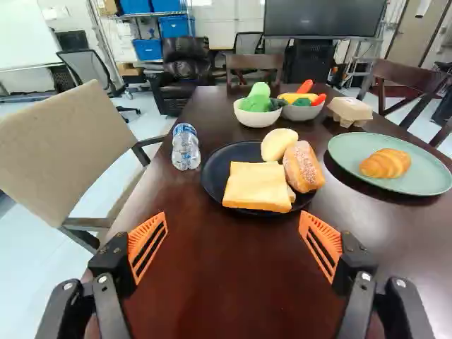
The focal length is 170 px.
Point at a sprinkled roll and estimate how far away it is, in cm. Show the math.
Position in the image: (304, 167)
Edges: (285, 174), (317, 161)
Apparent span = √((317 − 285)² + (174 − 161)²) = 35 px
True span ≈ 6.2 cm
Depth = focal length × true span ÷ apparent span = 170 × 6.2 ÷ 35 = 30.1 cm
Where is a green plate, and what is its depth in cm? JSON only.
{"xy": [347, 153], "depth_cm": 43.4}
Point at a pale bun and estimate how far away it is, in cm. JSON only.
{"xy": [278, 143], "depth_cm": 38.6}
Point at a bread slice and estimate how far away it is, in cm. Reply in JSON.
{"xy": [258, 185], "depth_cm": 30.1}
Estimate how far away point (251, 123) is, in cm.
54.6
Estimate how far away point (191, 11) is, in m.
2.914
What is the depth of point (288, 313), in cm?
19.2
